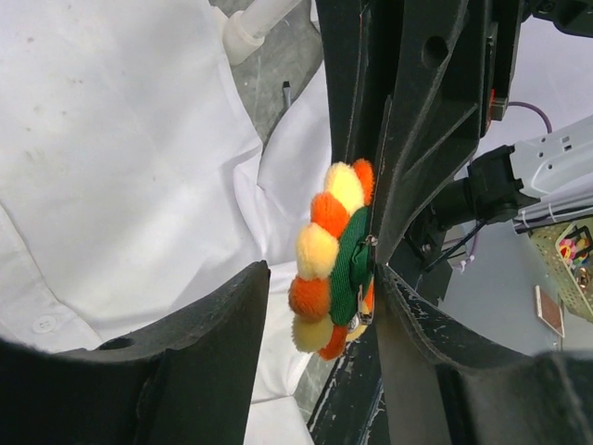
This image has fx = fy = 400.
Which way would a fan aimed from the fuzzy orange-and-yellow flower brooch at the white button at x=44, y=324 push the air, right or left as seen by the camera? left
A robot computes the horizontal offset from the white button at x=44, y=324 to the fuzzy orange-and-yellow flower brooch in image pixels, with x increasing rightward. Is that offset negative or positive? positive
